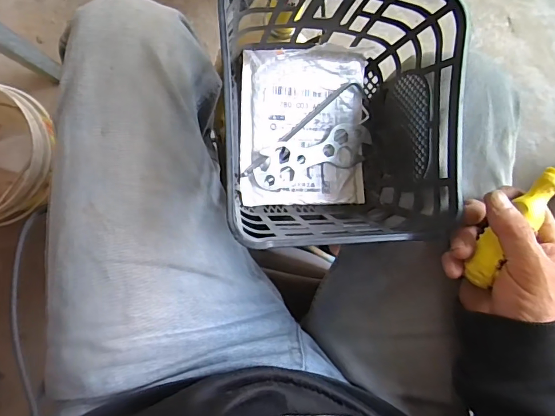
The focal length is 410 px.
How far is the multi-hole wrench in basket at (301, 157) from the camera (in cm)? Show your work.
Edge pixels: (242, 169), (362, 169)
Physical size ≈ 12.1 cm
Apparent size = 362 - 242 = 120 px
Distance from the camera = focal length * physical size / apparent size = 410 * 12.1 / 120 = 41.3 cm
